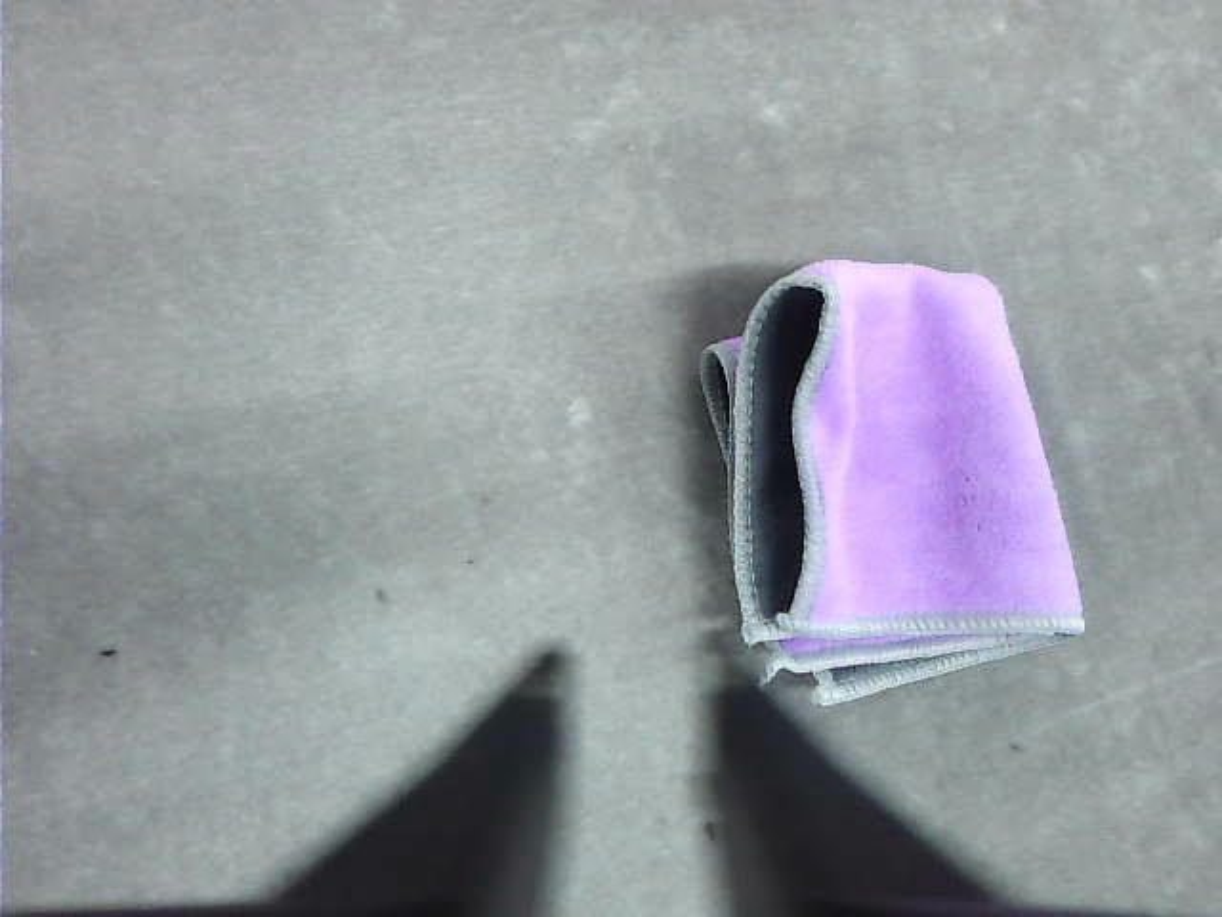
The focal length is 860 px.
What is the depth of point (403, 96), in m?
0.304
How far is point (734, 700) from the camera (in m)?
0.106
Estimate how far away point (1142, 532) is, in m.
0.338
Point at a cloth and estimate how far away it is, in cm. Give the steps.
Position in the image: (902, 545)
Endpoints: (820, 261), (928, 676)
Size in the image = sqrt((928 - 820)^2 + (676 - 261)^2) = 429 px
Physical size ≈ 14.3 cm
Distance = focal length * physical size / size in the image = 860 * 14.3 / 429 = 28.7 cm
